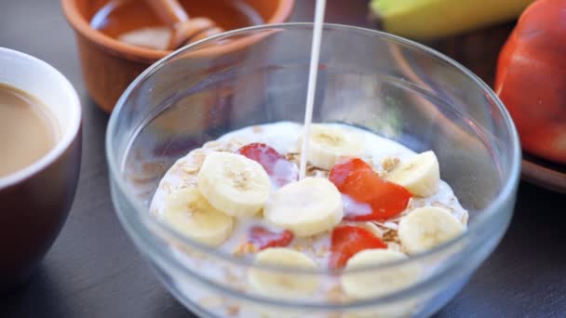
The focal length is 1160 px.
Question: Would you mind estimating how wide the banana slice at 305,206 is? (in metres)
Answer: 0.031 metres

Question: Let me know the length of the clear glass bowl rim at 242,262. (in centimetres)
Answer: 15.0 centimetres

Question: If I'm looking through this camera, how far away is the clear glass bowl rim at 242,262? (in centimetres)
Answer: 38.7 centimetres

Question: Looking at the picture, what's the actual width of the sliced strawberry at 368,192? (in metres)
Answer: 0.021 metres

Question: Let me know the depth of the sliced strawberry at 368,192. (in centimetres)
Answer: 47.2 centimetres

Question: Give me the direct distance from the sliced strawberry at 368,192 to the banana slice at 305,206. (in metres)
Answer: 0.029 metres

